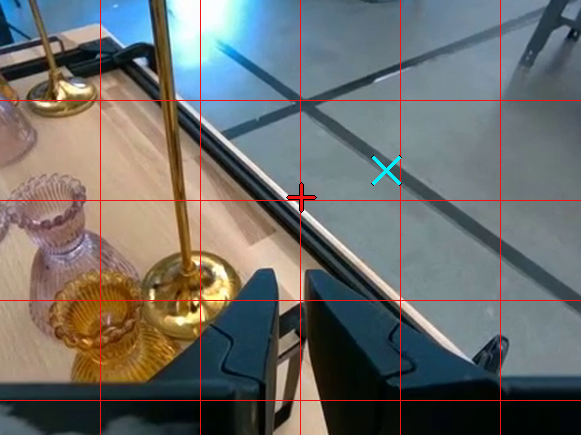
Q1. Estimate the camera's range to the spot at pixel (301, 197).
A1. 6.0 feet

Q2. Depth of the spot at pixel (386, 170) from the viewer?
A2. 6.5 feet

